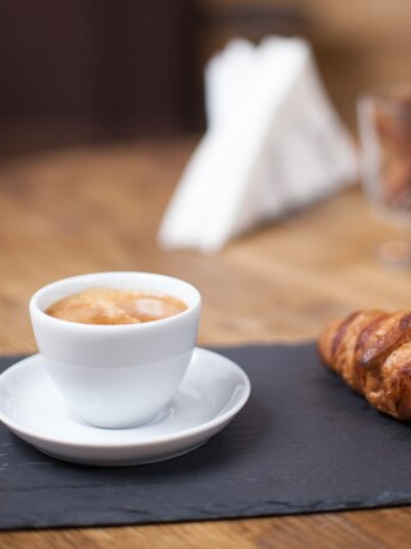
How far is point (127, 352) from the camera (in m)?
0.748
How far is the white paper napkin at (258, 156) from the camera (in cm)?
118.9
